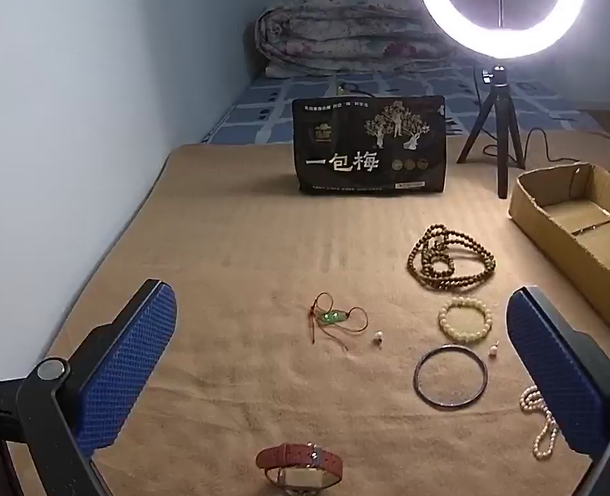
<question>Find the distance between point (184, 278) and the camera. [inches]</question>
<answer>19.8 in</answer>
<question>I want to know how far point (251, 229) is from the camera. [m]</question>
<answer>0.577 m</answer>
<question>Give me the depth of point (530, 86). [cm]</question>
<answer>108.4 cm</answer>
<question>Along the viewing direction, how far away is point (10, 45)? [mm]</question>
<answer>324 mm</answer>
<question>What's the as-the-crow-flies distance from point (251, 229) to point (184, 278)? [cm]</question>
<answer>12.8 cm</answer>
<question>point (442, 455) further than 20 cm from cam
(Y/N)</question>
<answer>Y</answer>
